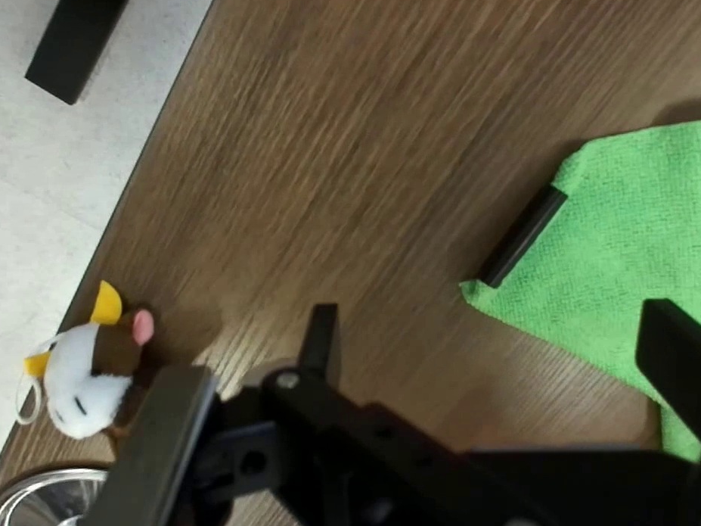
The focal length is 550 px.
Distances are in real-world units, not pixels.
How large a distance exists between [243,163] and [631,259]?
0.561 ft

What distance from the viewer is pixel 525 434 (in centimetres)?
29.3

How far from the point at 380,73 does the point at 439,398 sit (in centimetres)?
16.1

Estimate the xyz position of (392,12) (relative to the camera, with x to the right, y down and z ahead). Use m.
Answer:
(0.015, -0.089, 0.197)

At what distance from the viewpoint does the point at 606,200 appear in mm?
226

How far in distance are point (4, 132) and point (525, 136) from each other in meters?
0.917

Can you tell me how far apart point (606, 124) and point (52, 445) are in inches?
11.57

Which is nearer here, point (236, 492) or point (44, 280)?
point (236, 492)

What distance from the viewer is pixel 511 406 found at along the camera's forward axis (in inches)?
11.15

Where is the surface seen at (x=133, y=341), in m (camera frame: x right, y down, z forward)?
(-0.091, 0.033, 0.244)

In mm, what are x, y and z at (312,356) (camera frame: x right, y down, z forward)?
(-9, 22, 130)

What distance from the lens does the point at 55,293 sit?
40.71 inches

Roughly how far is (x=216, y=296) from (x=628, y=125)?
7.36 inches

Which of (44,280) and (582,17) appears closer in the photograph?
(582,17)

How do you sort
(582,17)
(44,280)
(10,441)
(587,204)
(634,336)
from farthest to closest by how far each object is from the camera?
(44,280), (10,441), (634,336), (587,204), (582,17)

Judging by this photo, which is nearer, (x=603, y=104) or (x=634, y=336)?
(x=603, y=104)

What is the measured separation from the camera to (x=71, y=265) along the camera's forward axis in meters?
1.010

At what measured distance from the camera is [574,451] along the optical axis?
95mm

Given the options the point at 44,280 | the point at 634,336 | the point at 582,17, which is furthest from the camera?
the point at 44,280

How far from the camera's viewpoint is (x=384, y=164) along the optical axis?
0.731ft

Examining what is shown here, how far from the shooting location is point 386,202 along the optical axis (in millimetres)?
230

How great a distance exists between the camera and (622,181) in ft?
0.733

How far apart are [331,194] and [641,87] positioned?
13.0cm
